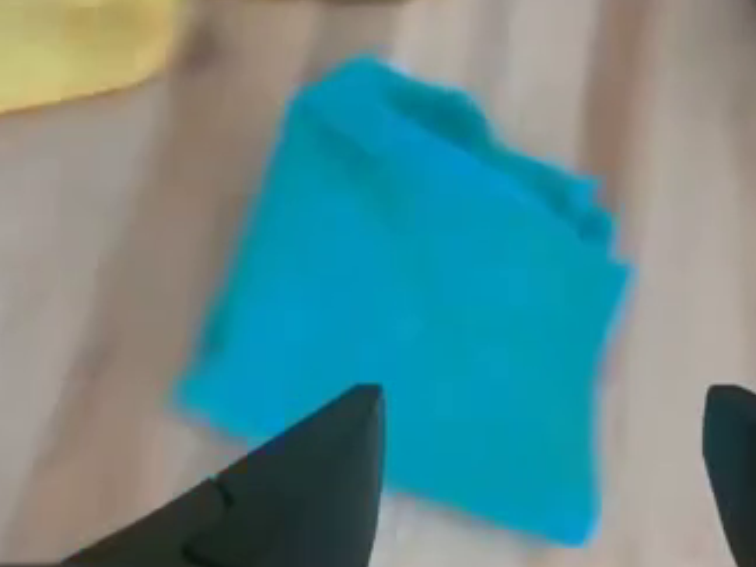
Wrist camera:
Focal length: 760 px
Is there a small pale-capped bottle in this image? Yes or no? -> no
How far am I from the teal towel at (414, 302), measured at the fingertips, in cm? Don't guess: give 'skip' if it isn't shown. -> 17.6 cm
